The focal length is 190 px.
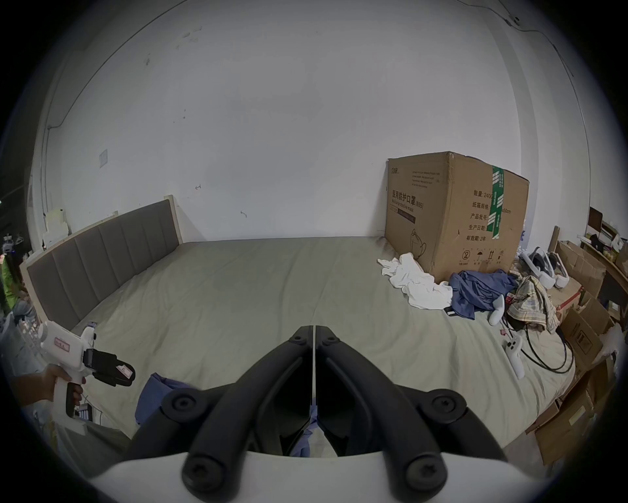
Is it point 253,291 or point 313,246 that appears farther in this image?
point 313,246

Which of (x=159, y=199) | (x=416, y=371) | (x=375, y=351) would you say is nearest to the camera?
(x=416, y=371)

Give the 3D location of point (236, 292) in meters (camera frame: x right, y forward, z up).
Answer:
(-0.282, 0.637, -0.148)

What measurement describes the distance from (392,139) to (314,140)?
0.475 metres

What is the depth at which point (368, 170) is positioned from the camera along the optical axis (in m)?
1.030

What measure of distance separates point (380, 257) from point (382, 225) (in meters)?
0.381

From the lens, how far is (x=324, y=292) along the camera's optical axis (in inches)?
24.91

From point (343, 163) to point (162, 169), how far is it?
1.337 meters

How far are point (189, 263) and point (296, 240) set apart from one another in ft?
2.113

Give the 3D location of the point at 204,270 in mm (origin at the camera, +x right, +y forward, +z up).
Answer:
(-526, 795, -89)

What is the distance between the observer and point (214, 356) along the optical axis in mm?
376

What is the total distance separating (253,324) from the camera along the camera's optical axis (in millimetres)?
491

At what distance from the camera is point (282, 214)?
1158mm

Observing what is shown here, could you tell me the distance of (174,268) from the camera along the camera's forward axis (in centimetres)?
82.6

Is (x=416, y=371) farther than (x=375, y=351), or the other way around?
(x=375, y=351)

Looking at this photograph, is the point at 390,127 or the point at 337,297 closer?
the point at 337,297

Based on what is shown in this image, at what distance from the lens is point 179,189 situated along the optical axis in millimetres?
1090

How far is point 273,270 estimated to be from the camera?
79.3 centimetres

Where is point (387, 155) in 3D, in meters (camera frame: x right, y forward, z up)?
(0.450, 0.983, 0.594)

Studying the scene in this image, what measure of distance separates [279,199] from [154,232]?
883mm

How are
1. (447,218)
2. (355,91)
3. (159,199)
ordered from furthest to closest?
(159,199) > (355,91) > (447,218)

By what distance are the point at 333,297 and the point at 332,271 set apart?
178 mm

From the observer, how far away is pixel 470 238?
1.720 ft
